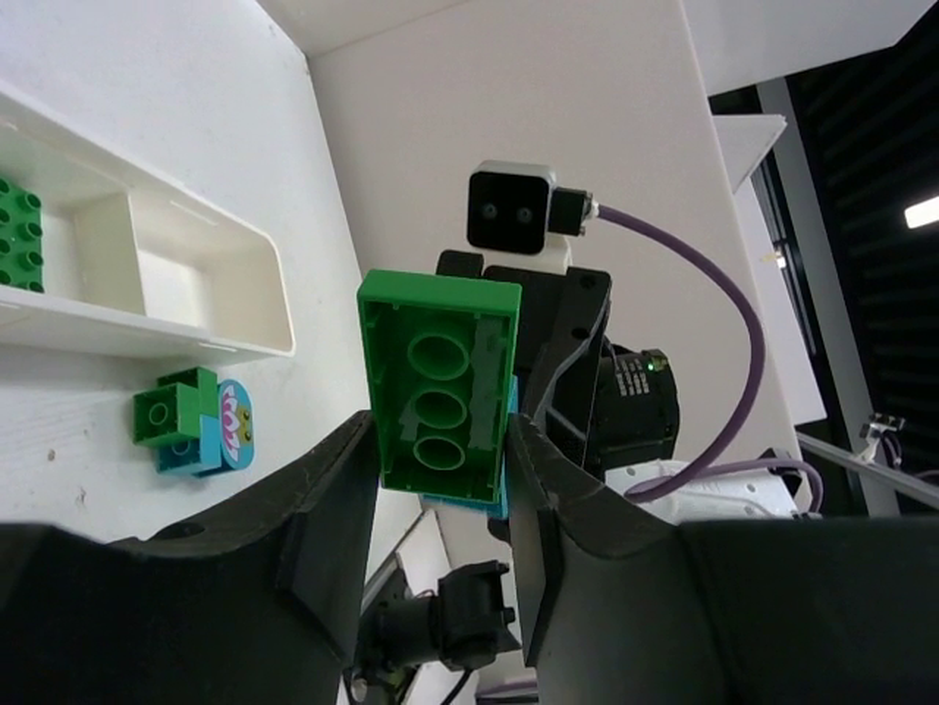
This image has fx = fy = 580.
Query: Between the white tray located at (154, 275) and the image centre, which has the larger pixel x-coordinate, the object or the centre?
Result: the centre
Query: Someone ordered these by distance from the lens, farthest first: the dark green lego located at (437, 334), then the small green brick located at (165, 410). Is that wrong or correct?
Result: wrong
Query: In a horizontally mirrored copy of this shot, the dark green lego located at (437, 334) sits on which side of the small green brick located at (165, 410), right or left?
Result: left
Query: To make space for a caption beside the dark green lego located at (437, 334), away from the small green brick located at (165, 410), should the image be padded on the left or right edge?
Result: right
